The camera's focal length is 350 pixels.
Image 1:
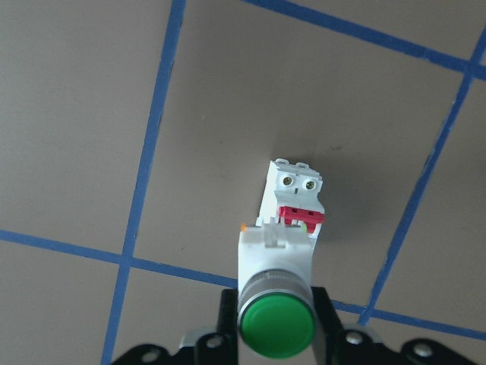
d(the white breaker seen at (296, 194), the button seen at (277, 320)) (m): 0.147
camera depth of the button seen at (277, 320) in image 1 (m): 0.124
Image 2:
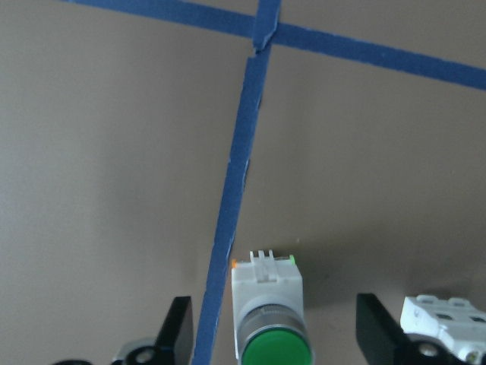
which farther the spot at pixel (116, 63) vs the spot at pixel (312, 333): spot at pixel (312, 333)
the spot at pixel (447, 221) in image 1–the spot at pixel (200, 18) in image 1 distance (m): 0.277
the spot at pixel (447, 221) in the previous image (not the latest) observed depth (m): 0.322
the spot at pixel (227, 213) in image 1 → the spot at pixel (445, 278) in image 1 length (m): 0.222
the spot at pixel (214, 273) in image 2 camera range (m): 0.181
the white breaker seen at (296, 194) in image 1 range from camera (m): 0.263
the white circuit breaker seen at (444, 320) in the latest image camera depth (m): 0.162
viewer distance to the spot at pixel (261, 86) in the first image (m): 0.280
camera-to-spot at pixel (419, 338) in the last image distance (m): 0.169
